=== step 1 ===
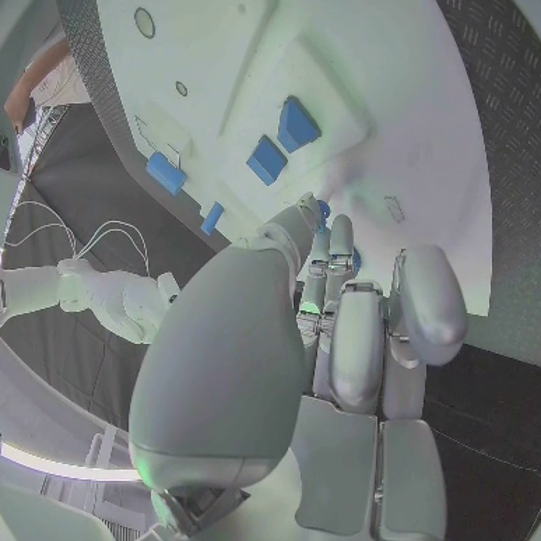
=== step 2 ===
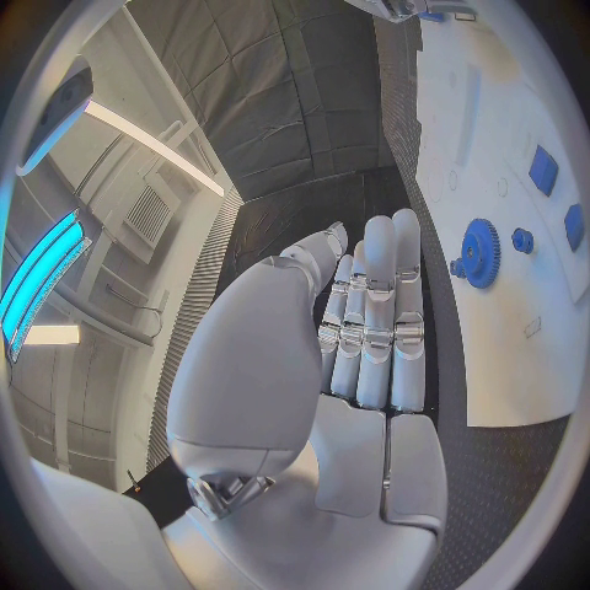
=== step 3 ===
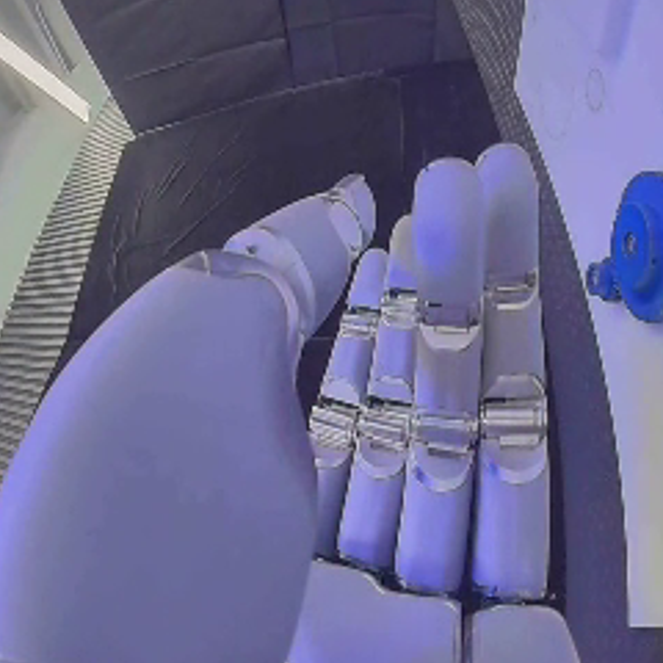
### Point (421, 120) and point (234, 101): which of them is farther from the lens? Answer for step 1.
Point (234, 101) is further away.

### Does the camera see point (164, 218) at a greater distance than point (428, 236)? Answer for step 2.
Yes.

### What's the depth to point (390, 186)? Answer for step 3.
It's 90.6 cm away.

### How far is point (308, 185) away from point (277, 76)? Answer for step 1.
Roughly 7.3 cm.

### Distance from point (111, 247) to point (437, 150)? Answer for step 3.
102.6 cm or so.

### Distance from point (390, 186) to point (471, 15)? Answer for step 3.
Roughly 47.4 cm.

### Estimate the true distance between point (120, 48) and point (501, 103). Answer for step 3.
Around 135.1 cm.

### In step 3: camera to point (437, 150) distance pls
91.2 cm.

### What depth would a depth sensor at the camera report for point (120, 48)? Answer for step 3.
About 108.9 cm.

